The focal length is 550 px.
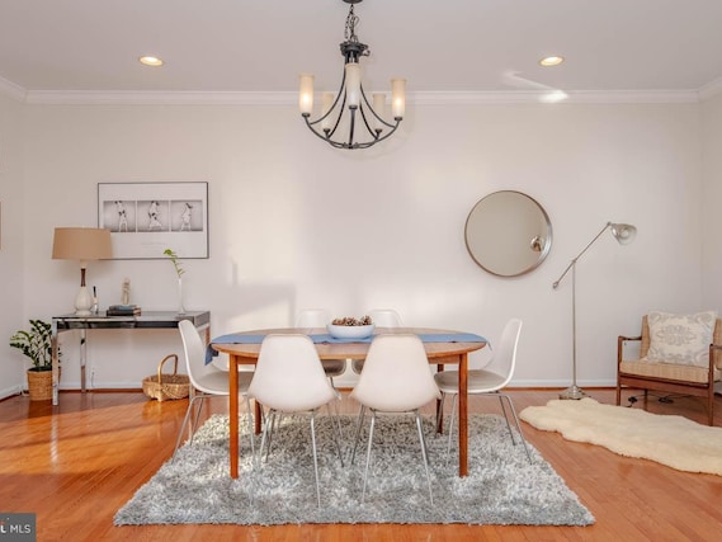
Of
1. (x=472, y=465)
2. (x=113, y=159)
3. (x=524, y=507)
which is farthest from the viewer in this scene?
(x=113, y=159)

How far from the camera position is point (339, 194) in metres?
4.91

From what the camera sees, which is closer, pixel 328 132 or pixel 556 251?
pixel 328 132

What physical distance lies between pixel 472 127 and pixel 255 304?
2484 millimetres

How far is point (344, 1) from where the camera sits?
3196 millimetres

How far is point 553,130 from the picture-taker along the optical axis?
4956 millimetres

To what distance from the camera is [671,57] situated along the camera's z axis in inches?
163

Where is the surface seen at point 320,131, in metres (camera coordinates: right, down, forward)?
(-0.36, -1.23, 4.90)

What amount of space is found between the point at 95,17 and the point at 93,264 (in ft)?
7.32

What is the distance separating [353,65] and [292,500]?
85.9 inches

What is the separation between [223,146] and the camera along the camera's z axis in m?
4.89

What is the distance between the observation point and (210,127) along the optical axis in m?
4.90

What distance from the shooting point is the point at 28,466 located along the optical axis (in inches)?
118

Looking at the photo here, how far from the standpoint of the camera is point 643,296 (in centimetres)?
495

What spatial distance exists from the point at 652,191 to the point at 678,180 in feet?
0.81

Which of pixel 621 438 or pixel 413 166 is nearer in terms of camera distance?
pixel 621 438

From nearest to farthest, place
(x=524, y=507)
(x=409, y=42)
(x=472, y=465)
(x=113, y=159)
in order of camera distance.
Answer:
(x=524, y=507), (x=472, y=465), (x=409, y=42), (x=113, y=159)

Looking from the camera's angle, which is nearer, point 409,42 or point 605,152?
point 409,42

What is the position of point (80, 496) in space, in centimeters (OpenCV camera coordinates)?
(-132, 106, 259)

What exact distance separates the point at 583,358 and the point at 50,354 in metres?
4.66

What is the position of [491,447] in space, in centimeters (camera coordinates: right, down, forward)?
(75, 102, 322)

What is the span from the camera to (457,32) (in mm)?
3672

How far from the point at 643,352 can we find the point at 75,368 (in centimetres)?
484
